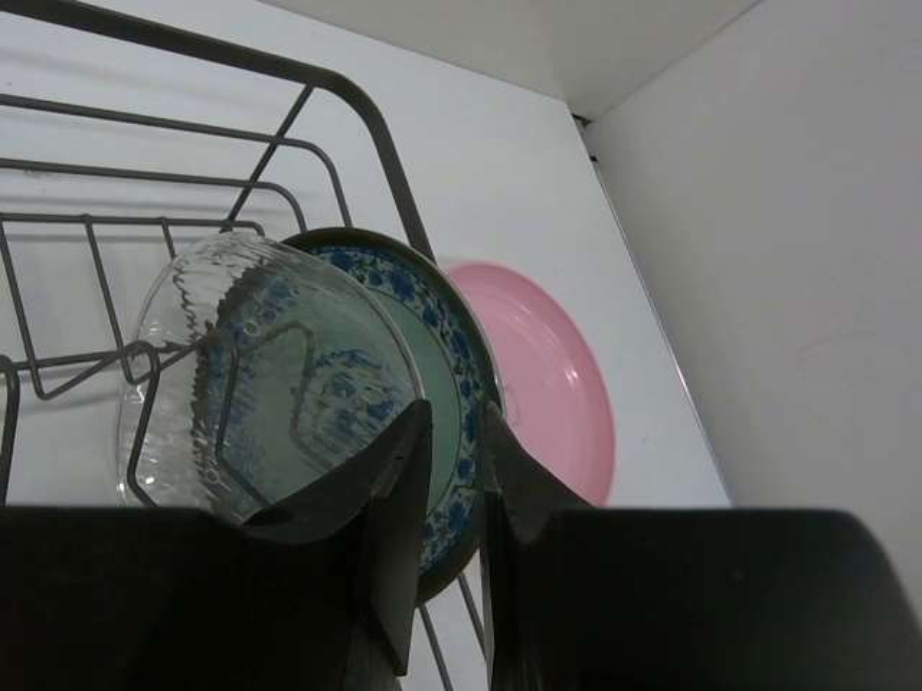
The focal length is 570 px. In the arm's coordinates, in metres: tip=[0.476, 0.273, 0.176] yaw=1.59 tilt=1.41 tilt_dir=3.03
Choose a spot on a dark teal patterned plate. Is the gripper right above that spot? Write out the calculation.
Dark teal patterned plate: pixel (432, 339)
Going straight down, the gripper lands at: (247, 509)
Offset right in the picture ~ 0.020 m
Offset up in the picture ~ 0.047 m
Picture right, in the arm's axes = (cos(yaw), sin(yaw)) = (cos(1.59), sin(1.59)) = (-0.019, 1.000)
Picture up, in the arm's axes = (-sin(yaw), cos(yaw)) = (-1.000, -0.019)
Move = offset right * picture right + offset up * picture up = 0.020 * (-0.019, 1.000) + 0.047 * (-1.000, -0.019) = (-0.047, 0.019) m
New position = tip + move = (0.476, 0.273) + (-0.047, 0.019) = (0.429, 0.292) m
Length of the move = sqrt((-0.047)**2 + 0.019**2) = 0.051 m
Lined up (within 0.02 m)? 0.051 >= 0.02, so no
